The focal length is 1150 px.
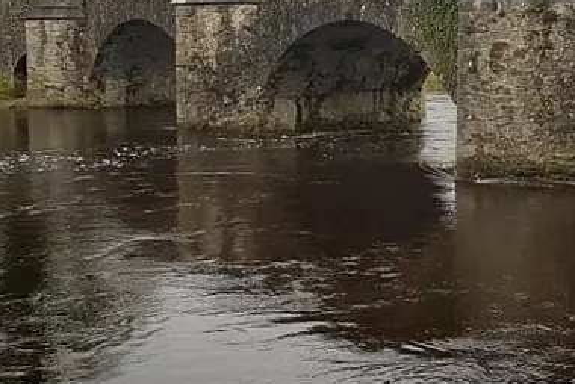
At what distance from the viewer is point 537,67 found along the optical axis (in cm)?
1474

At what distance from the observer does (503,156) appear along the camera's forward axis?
1522 centimetres

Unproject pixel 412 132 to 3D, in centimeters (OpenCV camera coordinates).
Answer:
(252, -121, 2323)

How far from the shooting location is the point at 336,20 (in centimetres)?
1922

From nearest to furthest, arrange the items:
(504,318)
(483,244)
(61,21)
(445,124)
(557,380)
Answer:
(557,380) < (504,318) < (483,244) < (445,124) < (61,21)

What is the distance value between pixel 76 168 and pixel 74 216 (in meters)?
4.60

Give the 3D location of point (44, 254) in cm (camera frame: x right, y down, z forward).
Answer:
(-240, 62, 1143)

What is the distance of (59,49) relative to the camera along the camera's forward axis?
2991cm

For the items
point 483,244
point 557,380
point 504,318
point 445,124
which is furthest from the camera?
point 445,124

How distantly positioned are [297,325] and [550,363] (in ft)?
6.44

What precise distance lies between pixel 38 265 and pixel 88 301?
155 centimetres

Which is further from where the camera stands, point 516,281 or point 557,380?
point 516,281

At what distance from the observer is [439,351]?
26.8 ft

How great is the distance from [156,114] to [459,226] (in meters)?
17.2

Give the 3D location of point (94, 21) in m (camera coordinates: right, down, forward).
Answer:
(-4.88, -4.30, 29.00)

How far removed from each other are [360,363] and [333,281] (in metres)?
2.39

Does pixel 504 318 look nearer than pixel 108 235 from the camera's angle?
Yes

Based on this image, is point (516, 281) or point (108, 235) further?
point (108, 235)

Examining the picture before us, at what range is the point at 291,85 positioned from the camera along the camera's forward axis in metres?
22.4

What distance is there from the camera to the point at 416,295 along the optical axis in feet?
32.1

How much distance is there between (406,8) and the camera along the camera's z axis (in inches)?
693

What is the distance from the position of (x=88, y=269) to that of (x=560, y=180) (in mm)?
6810

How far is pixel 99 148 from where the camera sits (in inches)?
826
